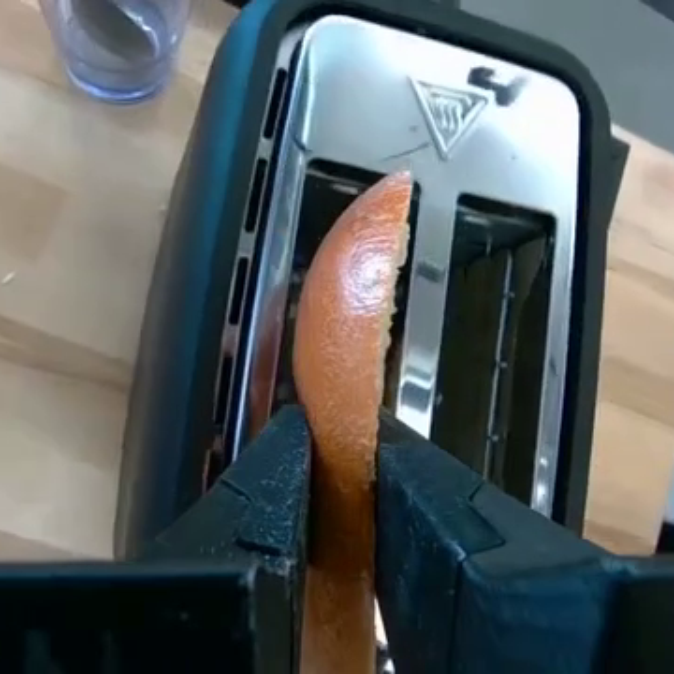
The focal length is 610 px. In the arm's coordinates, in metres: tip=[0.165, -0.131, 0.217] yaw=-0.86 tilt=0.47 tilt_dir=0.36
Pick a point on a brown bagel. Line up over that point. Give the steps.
Brown bagel: pixel (347, 302)
Where the gripper would land: (234, 409)
Error right in the picture ~ -0.002 m
Error up in the picture ~ 0.024 m
Picture right, in the arm's axes = (cos(yaw), sin(yaw)) = (cos(-0.86), sin(-0.86)) = (0.652, -0.758)
Picture up, in the arm's axes = (-sin(yaw), cos(yaw)) = (0.758, 0.652)
Move = error right * picture right + error up * picture up = -0.002 * (0.652, -0.758) + 0.024 * (0.758, 0.652) = (0.017, 0.017) m
Goal = tip + move = (0.165, -0.131) + (0.017, 0.017) = (0.182, -0.114) m
Length of the move = sqrt(0.017**2 + 0.017**2) = 0.024 m
Already lined up (within 0.02 m)? 0.024 >= 0.02, so no
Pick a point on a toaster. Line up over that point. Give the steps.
Toaster: pixel (362, 90)
Where the gripper would land: (234, 409)
Error right in the picture ~ 0.020 m
Error up in the picture ~ 0.095 m
Picture right, in the arm's axes = (cos(yaw), sin(yaw)) = (cos(-0.86), sin(-0.86)) = (0.652, -0.758)
Picture up, in the arm's axes = (-sin(yaw), cos(yaw)) = (0.758, 0.652)
Move = error right * picture right + error up * picture up = 0.020 * (0.652, -0.758) + 0.095 * (0.758, 0.652) = (0.085, 0.047) m
Goal = tip + move = (0.165, -0.131) + (0.085, 0.047) = (0.250, -0.084) m
Length of the move = sqrt(0.085**2 + 0.047**2) = 0.097 m
Already lined up (within 0.02 m)? 0.097 >= 0.02, so no
